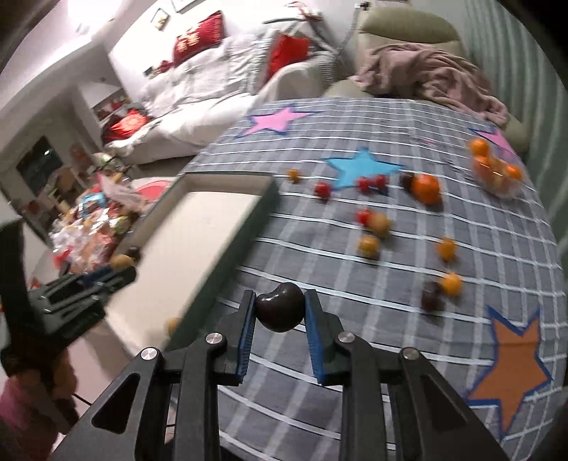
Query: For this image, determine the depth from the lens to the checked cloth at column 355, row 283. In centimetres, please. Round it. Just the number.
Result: 20
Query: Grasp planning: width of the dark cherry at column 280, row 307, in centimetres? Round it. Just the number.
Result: 3
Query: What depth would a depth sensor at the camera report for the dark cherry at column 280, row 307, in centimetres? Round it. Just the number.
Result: 11
